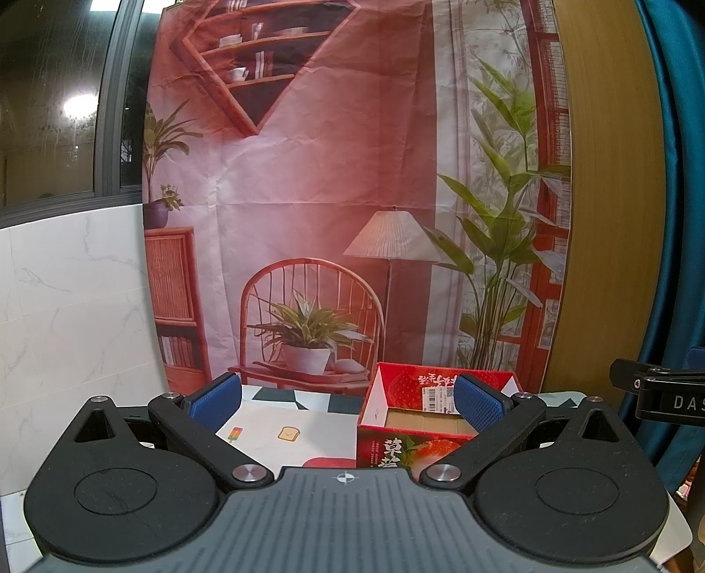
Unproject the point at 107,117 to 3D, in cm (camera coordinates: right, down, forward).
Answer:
(-97.6, -72.7, 91.2)

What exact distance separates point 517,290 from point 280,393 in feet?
2.22

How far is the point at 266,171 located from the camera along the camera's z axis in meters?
0.79

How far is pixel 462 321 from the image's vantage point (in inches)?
32.90

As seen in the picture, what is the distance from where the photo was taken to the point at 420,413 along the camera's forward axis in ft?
2.27

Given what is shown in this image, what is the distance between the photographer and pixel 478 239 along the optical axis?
770 millimetres

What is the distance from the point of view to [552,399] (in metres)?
0.72

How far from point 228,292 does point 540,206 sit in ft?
2.89

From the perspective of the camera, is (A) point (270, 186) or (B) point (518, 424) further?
(A) point (270, 186)

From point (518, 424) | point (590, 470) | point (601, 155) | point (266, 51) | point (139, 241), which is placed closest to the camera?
point (590, 470)

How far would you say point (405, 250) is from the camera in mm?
802

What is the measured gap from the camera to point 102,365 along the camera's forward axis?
0.96 metres

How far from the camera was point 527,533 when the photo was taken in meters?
0.04

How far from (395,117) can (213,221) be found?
1.806 ft

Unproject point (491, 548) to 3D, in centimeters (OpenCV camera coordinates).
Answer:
(2.3, 4.0, 3.7)

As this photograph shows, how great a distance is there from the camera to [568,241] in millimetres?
730

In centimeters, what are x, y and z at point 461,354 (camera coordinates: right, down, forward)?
(31.5, 16.0, 86.2)

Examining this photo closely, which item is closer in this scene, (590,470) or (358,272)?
(590,470)

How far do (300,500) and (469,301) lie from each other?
833 mm

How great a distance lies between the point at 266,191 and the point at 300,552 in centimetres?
84.9

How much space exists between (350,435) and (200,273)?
0.61 meters

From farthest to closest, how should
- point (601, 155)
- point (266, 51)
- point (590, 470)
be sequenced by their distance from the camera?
point (266, 51)
point (601, 155)
point (590, 470)

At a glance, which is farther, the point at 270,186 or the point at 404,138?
the point at 270,186
